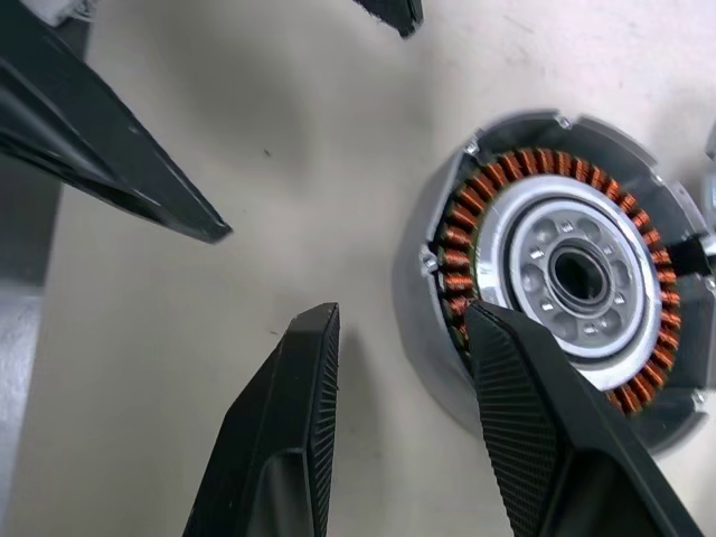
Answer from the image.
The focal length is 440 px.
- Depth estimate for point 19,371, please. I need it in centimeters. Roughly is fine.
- ~9 cm
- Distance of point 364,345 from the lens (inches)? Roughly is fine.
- ~5 in
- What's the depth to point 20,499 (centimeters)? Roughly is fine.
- ~9 cm
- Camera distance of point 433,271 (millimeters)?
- ~105 mm
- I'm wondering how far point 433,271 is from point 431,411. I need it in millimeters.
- ~40 mm
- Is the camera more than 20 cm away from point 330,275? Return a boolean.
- false
